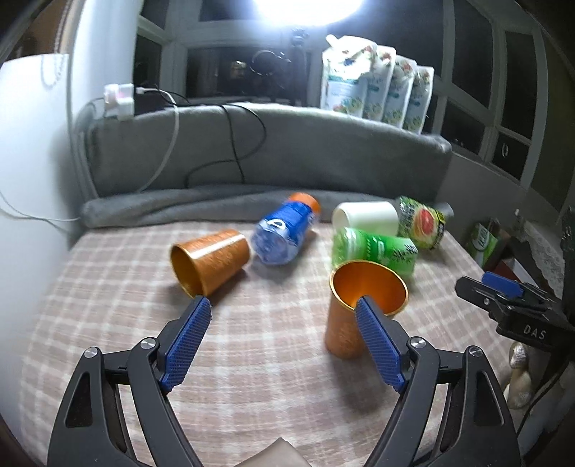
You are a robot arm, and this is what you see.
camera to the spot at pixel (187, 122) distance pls 313 mm
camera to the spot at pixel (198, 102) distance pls 912 mm
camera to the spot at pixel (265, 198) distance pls 376 mm
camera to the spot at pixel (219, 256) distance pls 236 mm
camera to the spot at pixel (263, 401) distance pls 158 mm
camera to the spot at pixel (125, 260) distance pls 273 mm
